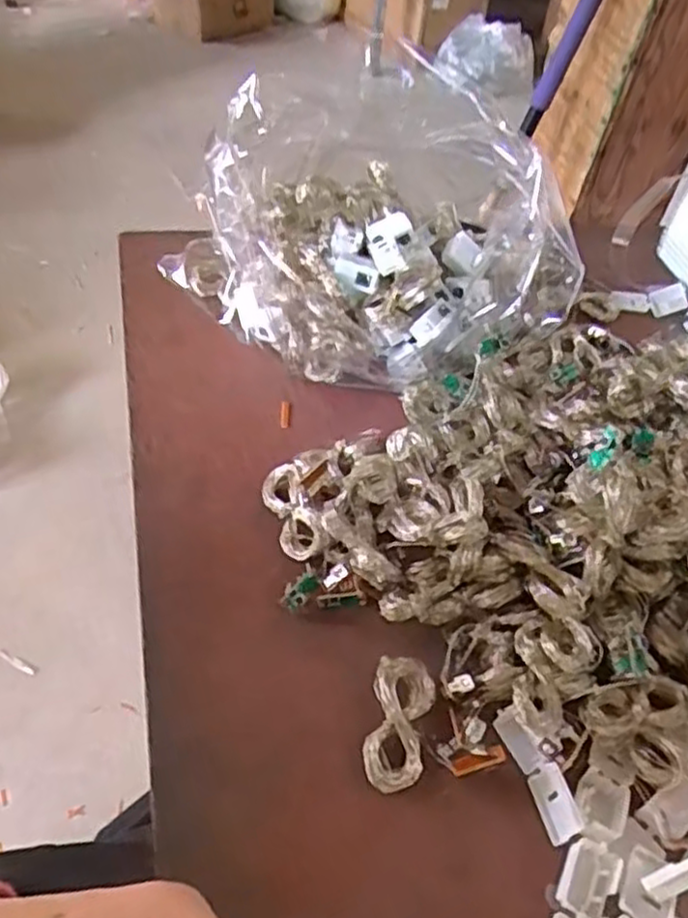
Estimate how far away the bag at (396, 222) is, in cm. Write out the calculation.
Edge pixels: (158, 263), (583, 263)
Physical size ≈ 26.9 cm
Size in the image = 583 − 158 = 425 px
Focal length ≈ 730 px
Distance = focal length × physical size ÷ size in the image = 730 × 26.9 ÷ 425 = 46.2 cm
